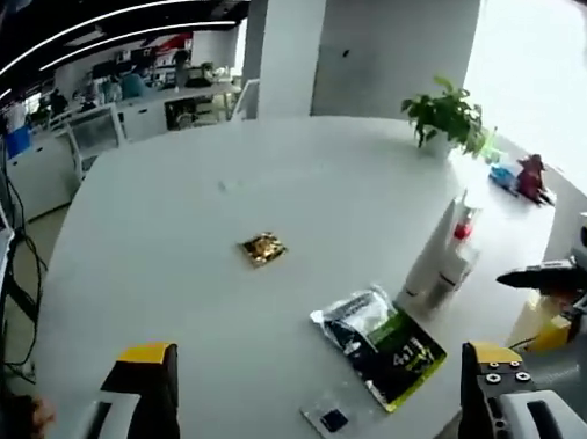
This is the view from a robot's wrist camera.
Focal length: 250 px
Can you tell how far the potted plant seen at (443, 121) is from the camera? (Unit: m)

Roughly 0.814 m

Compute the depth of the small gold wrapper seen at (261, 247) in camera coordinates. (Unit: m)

Roughly 0.393 m

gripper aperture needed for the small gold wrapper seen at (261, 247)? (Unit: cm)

Roughly 6.1 cm

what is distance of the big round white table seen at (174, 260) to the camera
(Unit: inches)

Roughly 13.7 in

